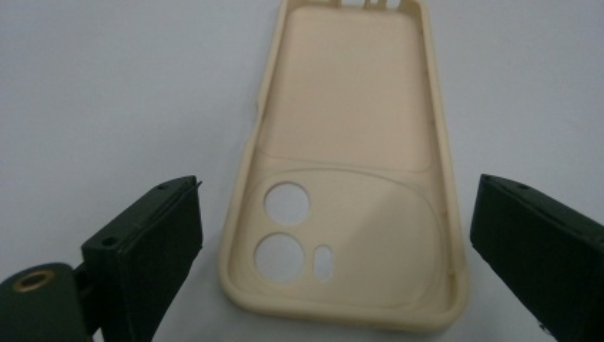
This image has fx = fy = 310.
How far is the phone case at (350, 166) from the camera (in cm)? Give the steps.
Real span ~ 8.6 cm
Endpoints: (241, 166), (450, 166)
Apparent span = 450 - 241 = 209 px
Depth = focal length * real span / apparent span = 310 * 8.6 / 209 = 12.8 cm
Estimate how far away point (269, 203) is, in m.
0.120
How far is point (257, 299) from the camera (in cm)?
10.1
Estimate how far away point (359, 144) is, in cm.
13.4
